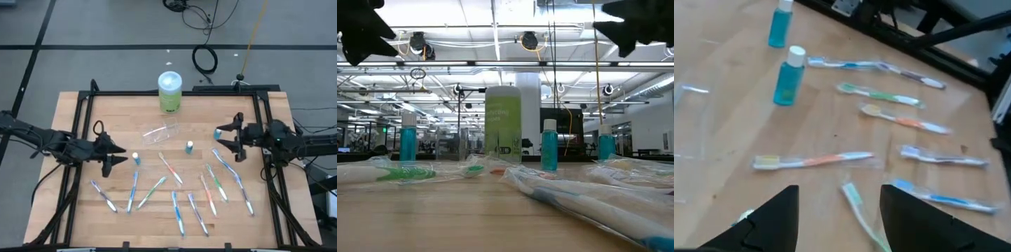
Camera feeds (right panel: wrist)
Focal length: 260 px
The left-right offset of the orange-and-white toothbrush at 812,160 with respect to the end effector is 1.3 cm to the left.
